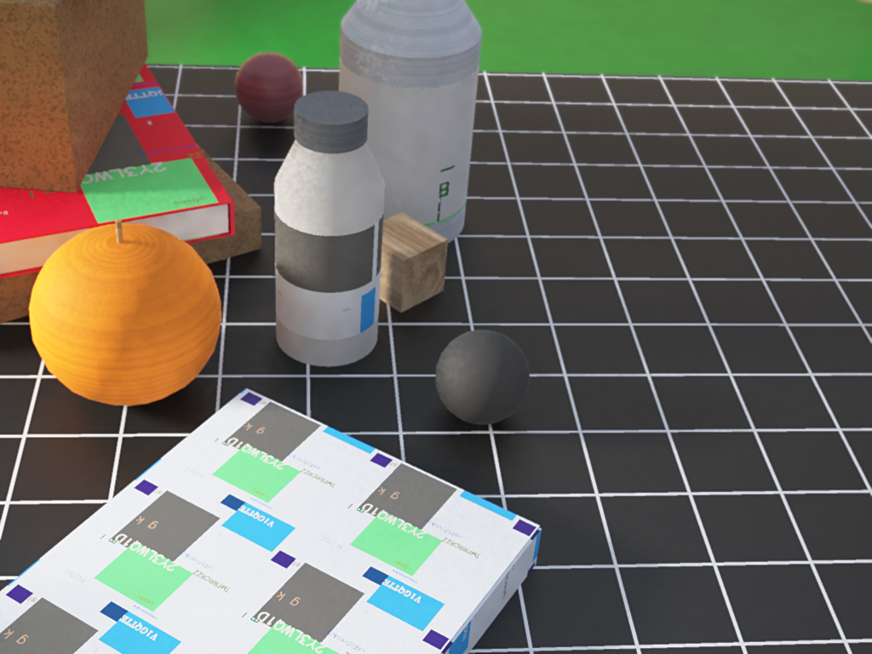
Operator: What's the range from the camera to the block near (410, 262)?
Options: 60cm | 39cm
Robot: 60cm
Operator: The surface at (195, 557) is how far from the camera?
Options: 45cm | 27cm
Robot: 45cm
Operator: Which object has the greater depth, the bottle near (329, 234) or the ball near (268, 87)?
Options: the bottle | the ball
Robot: the ball
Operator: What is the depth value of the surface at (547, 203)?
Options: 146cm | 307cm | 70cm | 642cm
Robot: 70cm
